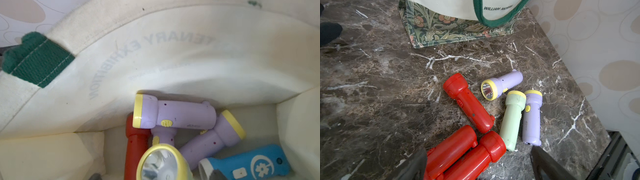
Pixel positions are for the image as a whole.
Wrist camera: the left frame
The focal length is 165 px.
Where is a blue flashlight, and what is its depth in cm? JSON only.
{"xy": [252, 166], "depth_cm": 22.1}
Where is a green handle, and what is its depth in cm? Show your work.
Pixel: (36, 60)
Edges: (23, 80), (49, 39)
Size in the image = √((49 - 23)² + (80 - 39)²) = 49 px
Real size ≈ 3.9 cm
Depth = focal length × real size / size in the image = 165 × 3.9 / 49 = 13.1 cm
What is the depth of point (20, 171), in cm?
14.6
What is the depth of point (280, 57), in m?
0.138
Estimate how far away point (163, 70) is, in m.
0.199
